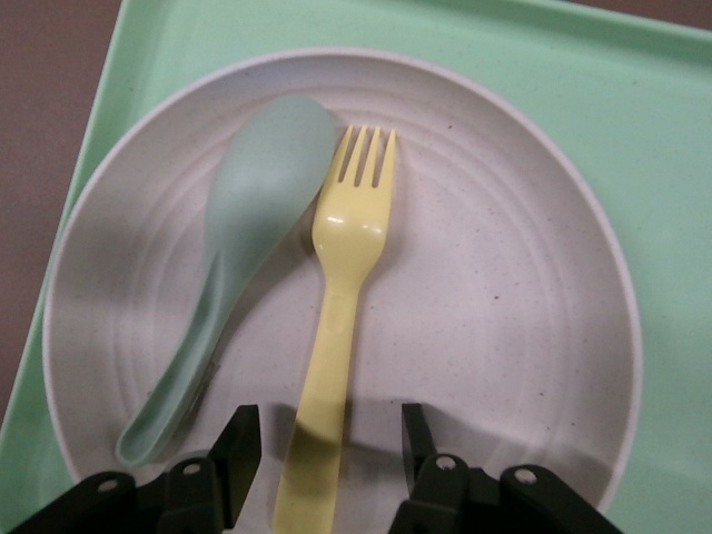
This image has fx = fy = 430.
Query: Left or right: where is the grey-green spoon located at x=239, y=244 relative to the jaws?
Result: left
Query: To point directly at the yellow fork, which way does the arm need to shift in the wrist camera view, upward or downward?
Result: up
Query: What's the sideways correction so the jaws line up with the yellow fork?
Result: 0.4 cm to the right
